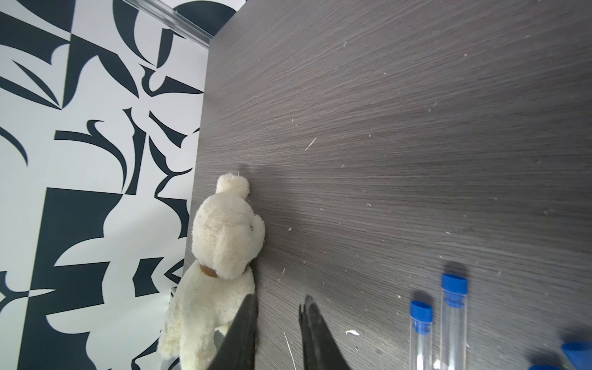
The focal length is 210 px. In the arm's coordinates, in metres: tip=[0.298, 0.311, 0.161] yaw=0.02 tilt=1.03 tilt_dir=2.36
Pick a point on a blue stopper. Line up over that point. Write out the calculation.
Blue stopper: at (455, 284)
Where the gripper would land: (286, 304)
Offset right in the picture ≈ 0.037 m
Offset up in the picture ≈ -0.005 m (measured parallel to the ground, though from here the point appears above the landing spot)
Picture right, in the arm's axes = (cos(yaw), sin(yaw)) = (cos(0.02), sin(0.02)) = (1.000, 0.020)
Picture up, in the arm's axes = (-sin(yaw), cos(yaw)) = (-0.020, 1.000)
Move = offset right · picture right + offset up · picture up = 0.037 · (1.000, 0.020) + (-0.005) · (-0.020, 1.000) = (0.037, -0.004) m
New position = tip + move = (0.298, 0.311) + (0.037, -0.004) = (0.335, 0.307) m
Length of the move = √(0.037² + (-0.004)²) = 0.037 m
Lined up to begin with (within 0.02 m)? 0.037 ≥ 0.02, so no
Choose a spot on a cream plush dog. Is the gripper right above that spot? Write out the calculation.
Cream plush dog: at (216, 283)
Where the gripper would land: (286, 304)
Offset right in the picture ≈ -0.218 m
Offset up in the picture ≈ -0.036 m (measured parallel to the ground, though from here the point appears above the landing spot)
Picture right, in the arm's axes = (cos(yaw), sin(yaw)) = (cos(0.02), sin(0.02)) = (1.000, 0.020)
Picture up, in the arm's axes = (-sin(yaw), cos(yaw)) = (-0.020, 1.000)
Move = offset right · picture right + offset up · picture up = -0.218 · (1.000, 0.020) + (-0.036) · (-0.020, 1.000) = (-0.217, -0.040) m
New position = tip + move = (0.298, 0.311) + (-0.217, -0.040) = (0.081, 0.271) m
Length of the move = √((-0.217)² + (-0.040)²) = 0.221 m
Lined up (within 0.02 m)? 0.221 ≥ 0.02, so no
